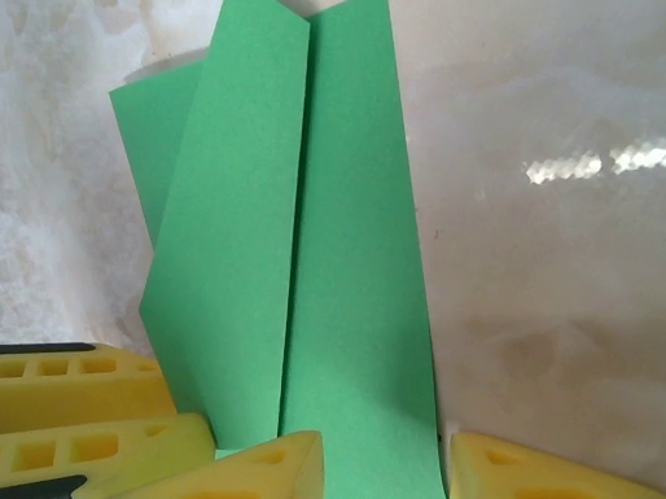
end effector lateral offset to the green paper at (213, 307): 4.2 cm left.
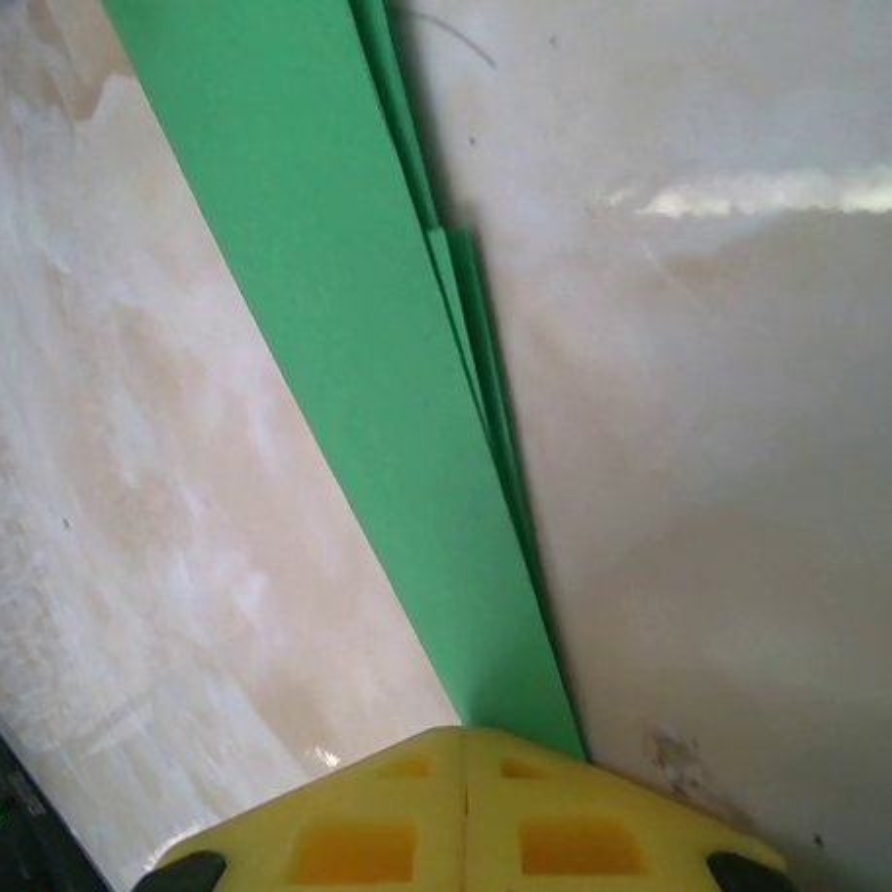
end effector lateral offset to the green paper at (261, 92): 2.3 cm left.
